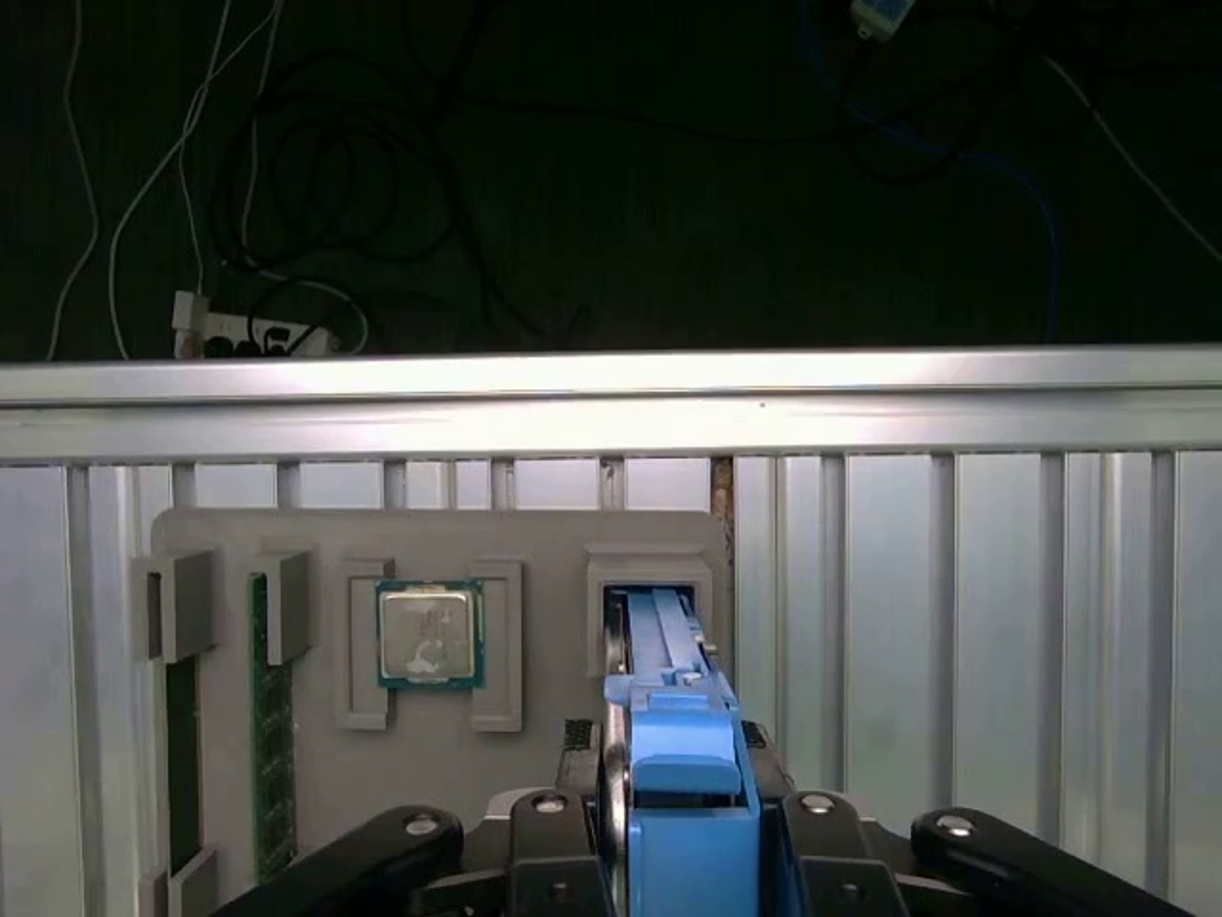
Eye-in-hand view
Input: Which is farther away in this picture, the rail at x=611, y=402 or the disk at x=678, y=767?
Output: rail
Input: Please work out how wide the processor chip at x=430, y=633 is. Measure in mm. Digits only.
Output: 37
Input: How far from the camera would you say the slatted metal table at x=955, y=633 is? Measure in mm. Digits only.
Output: 276
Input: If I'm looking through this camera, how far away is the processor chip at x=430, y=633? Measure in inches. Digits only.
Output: 10.1
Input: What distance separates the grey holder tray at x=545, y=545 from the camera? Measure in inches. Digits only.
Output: 10.6
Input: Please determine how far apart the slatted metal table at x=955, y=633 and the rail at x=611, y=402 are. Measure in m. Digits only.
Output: 0.152
